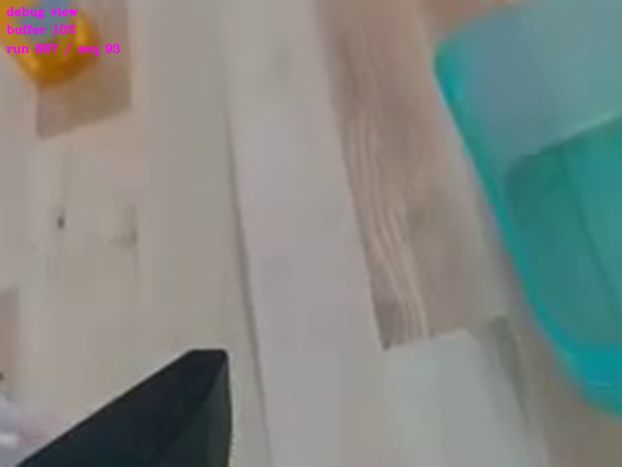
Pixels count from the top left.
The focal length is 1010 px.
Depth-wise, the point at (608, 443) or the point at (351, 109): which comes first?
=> Looks like the point at (608, 443).
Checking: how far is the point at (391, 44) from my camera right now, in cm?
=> About 41.7cm from the camera.
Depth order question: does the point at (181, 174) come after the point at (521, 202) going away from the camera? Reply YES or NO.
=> YES
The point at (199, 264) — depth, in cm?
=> About 38.6cm.
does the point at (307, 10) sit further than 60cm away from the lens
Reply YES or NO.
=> NO
